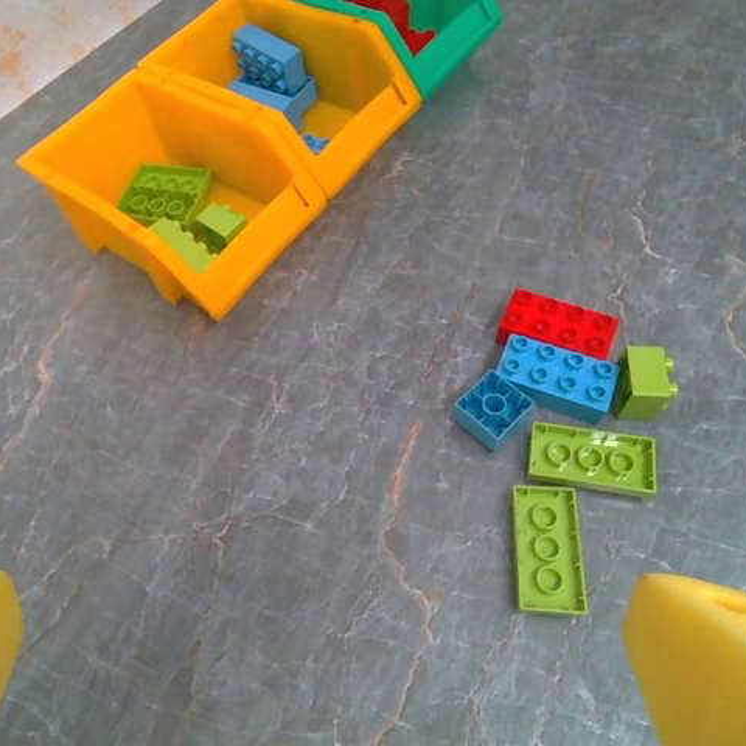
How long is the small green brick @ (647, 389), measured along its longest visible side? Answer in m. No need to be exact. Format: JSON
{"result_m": 0.04}

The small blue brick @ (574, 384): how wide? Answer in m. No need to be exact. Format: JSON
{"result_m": 0.04}

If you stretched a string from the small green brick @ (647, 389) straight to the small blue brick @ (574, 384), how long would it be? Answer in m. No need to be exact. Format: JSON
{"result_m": 0.04}

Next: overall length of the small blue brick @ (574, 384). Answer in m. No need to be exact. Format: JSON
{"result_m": 0.06}

